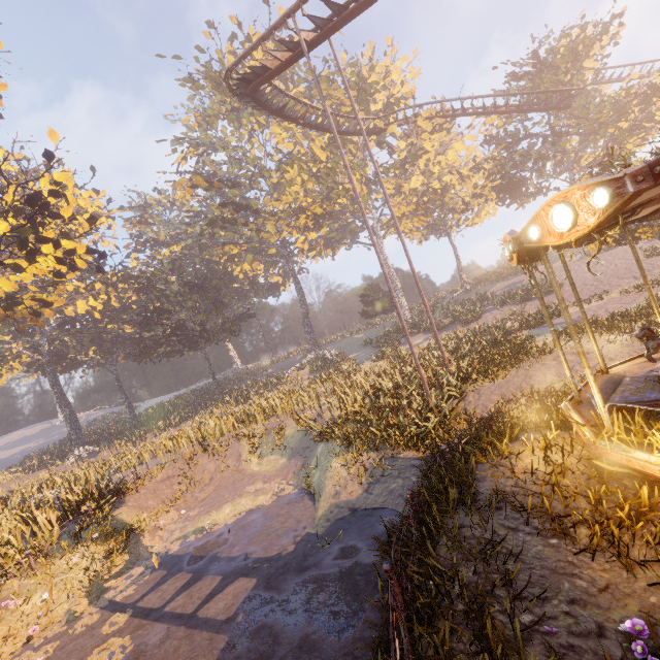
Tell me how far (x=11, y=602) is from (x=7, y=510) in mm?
7116

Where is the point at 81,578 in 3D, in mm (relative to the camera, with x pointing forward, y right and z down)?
(9977, -7498, 7498)

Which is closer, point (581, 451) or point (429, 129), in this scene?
point (581, 451)

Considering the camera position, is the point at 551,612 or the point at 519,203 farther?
the point at 519,203

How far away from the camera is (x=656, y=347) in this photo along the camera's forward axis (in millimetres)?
7422

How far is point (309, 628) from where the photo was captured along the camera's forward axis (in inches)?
235

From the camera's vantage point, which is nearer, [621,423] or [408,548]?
[621,423]

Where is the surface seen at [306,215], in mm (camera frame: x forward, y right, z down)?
(37906, -2665, -13208)

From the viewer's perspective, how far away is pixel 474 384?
1312 centimetres

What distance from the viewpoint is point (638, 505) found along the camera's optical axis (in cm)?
485

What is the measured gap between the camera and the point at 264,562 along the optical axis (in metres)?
8.46

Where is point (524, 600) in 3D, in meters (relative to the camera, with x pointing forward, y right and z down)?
(4.21, 2.48, 3.45)

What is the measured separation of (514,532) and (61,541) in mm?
13755

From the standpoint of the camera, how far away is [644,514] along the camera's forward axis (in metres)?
4.73

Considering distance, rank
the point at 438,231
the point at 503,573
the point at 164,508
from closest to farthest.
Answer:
1. the point at 503,573
2. the point at 164,508
3. the point at 438,231

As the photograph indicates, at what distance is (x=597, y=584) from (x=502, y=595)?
115 cm

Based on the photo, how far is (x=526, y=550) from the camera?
4930mm

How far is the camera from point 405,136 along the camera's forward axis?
43250mm

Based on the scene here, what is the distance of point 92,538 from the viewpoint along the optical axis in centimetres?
1115

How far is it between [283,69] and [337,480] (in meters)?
17.8

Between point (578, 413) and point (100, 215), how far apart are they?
52666mm

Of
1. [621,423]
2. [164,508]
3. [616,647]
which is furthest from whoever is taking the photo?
[164,508]

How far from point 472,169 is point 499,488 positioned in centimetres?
4483
